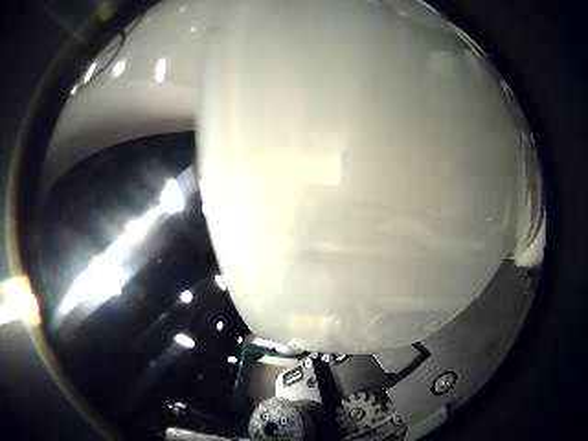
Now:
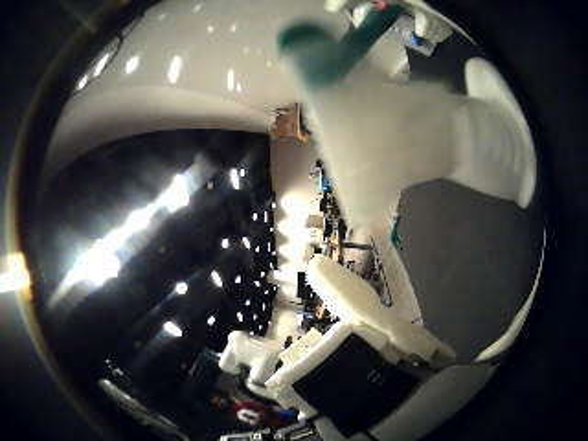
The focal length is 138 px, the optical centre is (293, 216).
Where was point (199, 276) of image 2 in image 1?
[203, 281]
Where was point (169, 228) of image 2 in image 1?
[168, 234]
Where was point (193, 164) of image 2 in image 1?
[190, 164]
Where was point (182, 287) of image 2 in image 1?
[187, 294]
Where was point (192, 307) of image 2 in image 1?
[198, 314]
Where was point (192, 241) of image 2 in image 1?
[192, 245]
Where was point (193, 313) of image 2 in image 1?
[200, 320]
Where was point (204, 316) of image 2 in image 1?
[212, 321]
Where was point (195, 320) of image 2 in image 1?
[203, 326]
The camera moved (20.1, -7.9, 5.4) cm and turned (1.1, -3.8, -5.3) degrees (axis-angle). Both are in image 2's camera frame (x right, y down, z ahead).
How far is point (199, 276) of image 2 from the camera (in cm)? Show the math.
In image 1: (203, 281)
Lens distortion: too large to triangulate
Depth ≈ 296.0 cm
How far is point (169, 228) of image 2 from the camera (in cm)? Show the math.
In image 1: (168, 234)
Lens distortion: too large to triangulate
Depth ≈ 229.4 cm
